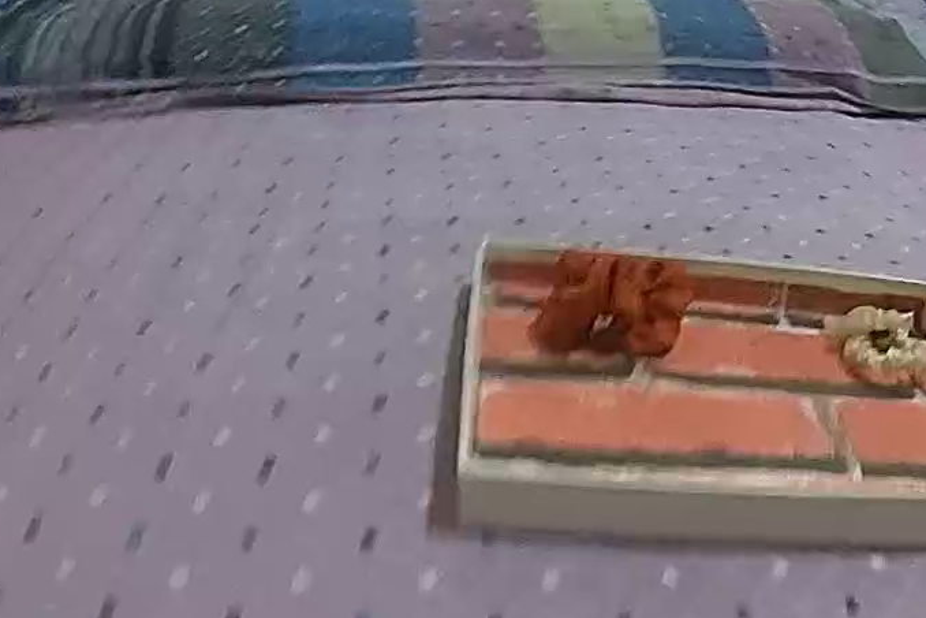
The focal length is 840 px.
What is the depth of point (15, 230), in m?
0.688
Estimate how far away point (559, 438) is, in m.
0.427
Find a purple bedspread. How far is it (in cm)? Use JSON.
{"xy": [101, 382], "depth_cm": 47.9}
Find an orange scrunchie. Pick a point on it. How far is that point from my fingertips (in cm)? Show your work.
Where the fingertips would meet: at (417, 614), depth ≈ 13.1 cm
Orange scrunchie: at (609, 302), depth ≈ 47.7 cm
Forward = object depth - fingertip depth = 47.7 - 13.1 = 34.6 cm
Right of the fingertips ≈ 11.1 cm
Down from the fingertips ≈ -8.8 cm
Total distance = √(forward² + right² + down²) = √(34.6² + 11.1² + (-8.8)²) = 37.4 cm
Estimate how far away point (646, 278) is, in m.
0.508
